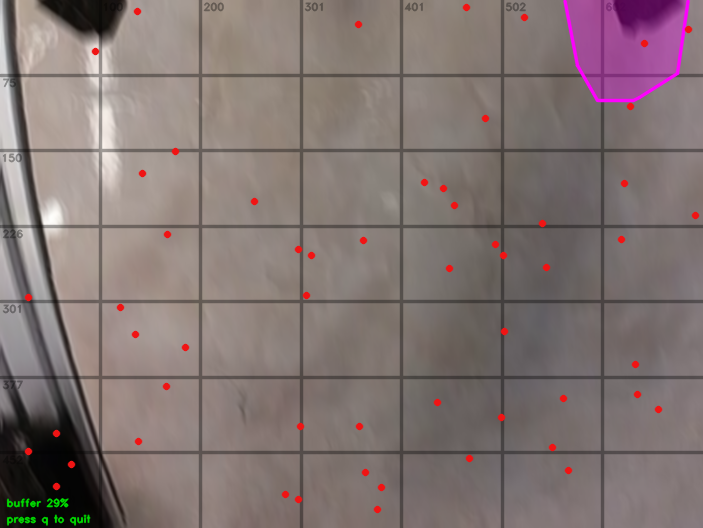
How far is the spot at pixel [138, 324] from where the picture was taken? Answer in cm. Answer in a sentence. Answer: I'd say 30.0cm.
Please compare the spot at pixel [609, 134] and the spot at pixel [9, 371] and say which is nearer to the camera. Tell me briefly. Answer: The spot at pixel [609, 134].
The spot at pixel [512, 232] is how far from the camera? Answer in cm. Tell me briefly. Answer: Approximately 29.5cm.
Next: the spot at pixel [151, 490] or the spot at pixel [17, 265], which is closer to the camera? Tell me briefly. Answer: Closer: the spot at pixel [17, 265]
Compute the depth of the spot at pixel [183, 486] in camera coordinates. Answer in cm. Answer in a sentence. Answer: I'd say 37.7cm.
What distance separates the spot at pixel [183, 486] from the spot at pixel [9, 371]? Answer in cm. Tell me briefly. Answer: roughly 14.3cm
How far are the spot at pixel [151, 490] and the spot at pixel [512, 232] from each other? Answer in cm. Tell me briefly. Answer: 29.2cm or so.
